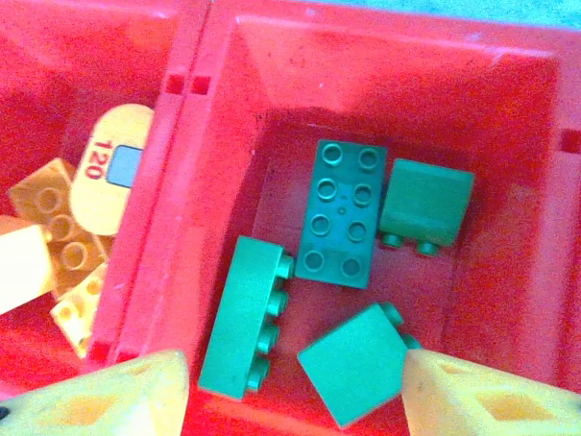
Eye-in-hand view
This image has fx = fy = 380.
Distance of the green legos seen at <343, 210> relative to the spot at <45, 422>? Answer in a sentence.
They're about 13 cm apart.
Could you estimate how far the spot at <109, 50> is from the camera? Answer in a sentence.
The camera is 16 cm from the spot at <109, 50>.
